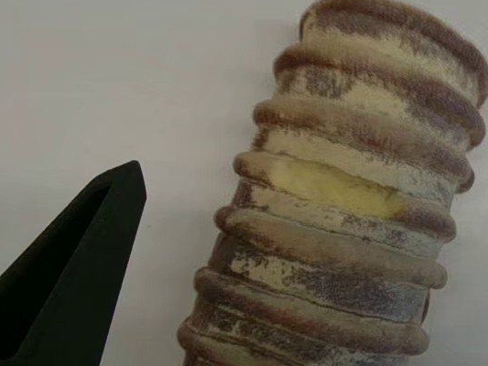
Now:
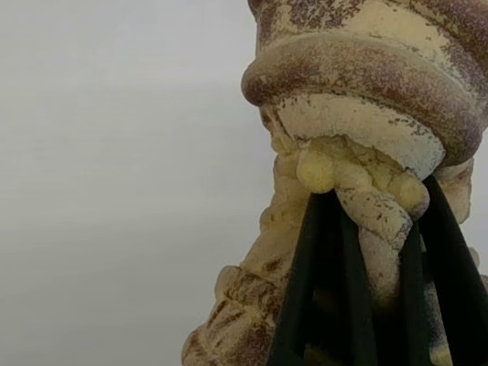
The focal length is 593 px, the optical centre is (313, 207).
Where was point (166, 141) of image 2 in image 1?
out of view
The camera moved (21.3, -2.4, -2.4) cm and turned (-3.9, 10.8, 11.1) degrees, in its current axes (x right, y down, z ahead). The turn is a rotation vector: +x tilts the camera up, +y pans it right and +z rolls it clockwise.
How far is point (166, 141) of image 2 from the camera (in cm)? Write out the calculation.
Same point in image 1: out of view, so can't triangulate
Depth ≈ 27.9 cm
